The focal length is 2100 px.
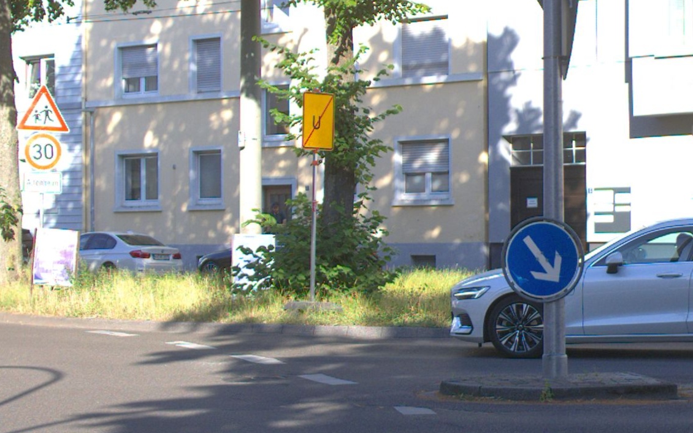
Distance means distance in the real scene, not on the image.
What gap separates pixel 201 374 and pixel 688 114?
26.4 meters

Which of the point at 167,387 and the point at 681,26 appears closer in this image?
the point at 167,387

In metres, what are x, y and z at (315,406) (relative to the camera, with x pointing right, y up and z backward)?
(-0.24, -1.47, -16.41)

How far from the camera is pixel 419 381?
18.6 metres

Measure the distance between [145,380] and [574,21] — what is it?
96.1 feet

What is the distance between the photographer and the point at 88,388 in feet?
62.0

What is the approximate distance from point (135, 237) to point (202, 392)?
110 feet

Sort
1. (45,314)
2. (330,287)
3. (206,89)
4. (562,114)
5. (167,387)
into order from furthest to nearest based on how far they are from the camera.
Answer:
(206,89) → (562,114) → (45,314) → (330,287) → (167,387)

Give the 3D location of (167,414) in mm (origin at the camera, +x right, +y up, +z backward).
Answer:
(-1369, -1507, -16144)

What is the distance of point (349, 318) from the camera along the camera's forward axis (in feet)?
87.1

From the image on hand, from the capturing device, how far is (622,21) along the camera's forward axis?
46.4 meters

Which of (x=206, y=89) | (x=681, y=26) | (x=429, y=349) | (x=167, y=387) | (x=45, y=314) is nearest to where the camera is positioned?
(x=167, y=387)

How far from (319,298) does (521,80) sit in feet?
67.2

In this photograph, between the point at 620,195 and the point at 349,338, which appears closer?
the point at 349,338

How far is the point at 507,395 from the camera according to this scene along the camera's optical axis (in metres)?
16.2

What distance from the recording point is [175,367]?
21310mm

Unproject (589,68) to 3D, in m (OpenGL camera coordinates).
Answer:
(5.46, 3.32, -47.11)

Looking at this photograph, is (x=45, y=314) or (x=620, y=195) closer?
(x=45, y=314)

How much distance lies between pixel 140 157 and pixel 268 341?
3330 centimetres

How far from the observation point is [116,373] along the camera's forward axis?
20.6 m

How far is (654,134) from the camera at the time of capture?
45.8 meters

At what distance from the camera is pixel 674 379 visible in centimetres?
1840

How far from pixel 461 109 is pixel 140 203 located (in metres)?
11.9
